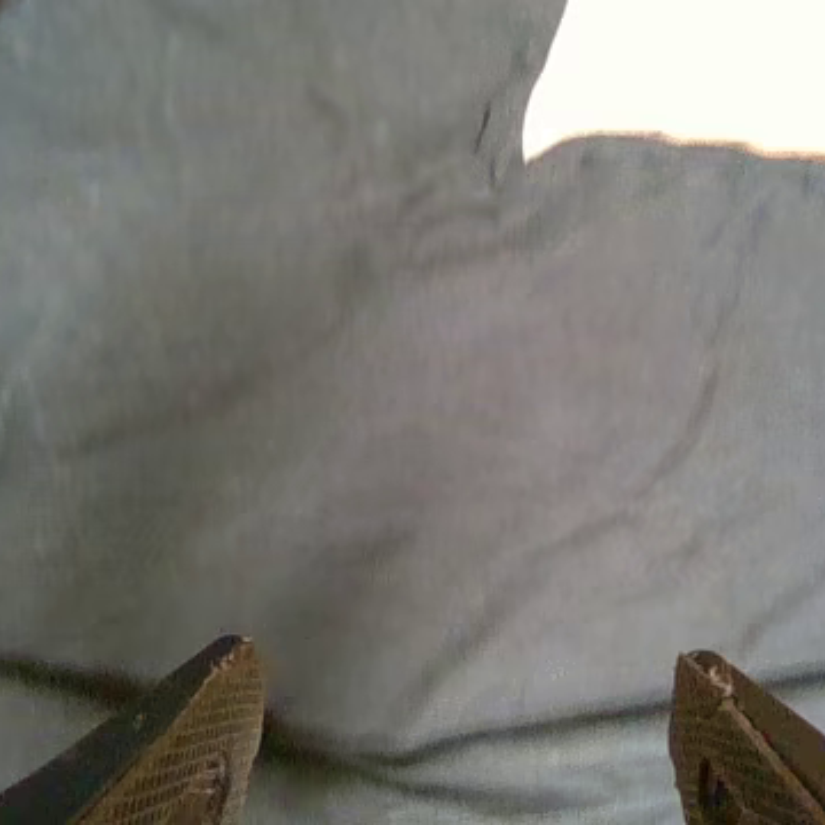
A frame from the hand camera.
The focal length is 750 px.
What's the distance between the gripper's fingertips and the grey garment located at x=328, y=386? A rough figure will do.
about 15 centimetres

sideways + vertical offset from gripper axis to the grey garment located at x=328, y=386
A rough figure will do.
4 centimetres left / 2 centimetres down

